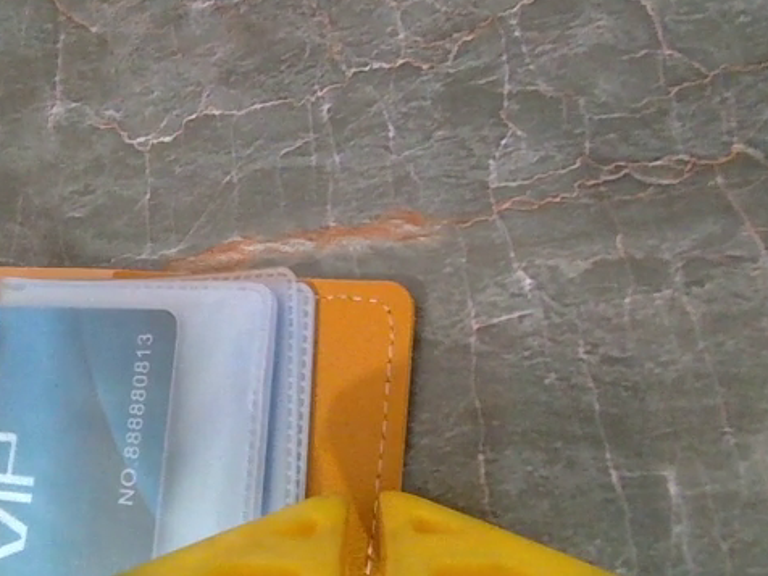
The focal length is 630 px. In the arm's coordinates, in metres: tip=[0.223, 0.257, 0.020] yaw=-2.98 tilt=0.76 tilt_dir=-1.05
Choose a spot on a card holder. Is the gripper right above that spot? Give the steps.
Card holder: at (360, 333)
Where the gripper would land: (379, 519)
Error right in the image ≈ -0.001 m
Error up in the image ≈ 0.029 m
Image right, in the arm's axes = (cos(yaw), sin(yaw)) = (cos(-2.98), sin(-2.98)) = (-0.987, -0.161)
Image up, in the arm's axes = (-sin(yaw), cos(yaw)) = (0.161, -0.987)
Move = error right × image right + error up × image up = -0.001 × (-0.987, -0.161) + 0.029 × (0.161, -0.987) = (0.006, -0.028) m
Goal = tip + move = (0.223, 0.257) + (0.006, -0.028) = (0.229, 0.229) m
Distance to move = √(0.006² + (-0.028)²) = 0.029 m
Lined up (within 0.02 m)? 0.029 ≥ 0.02, so no
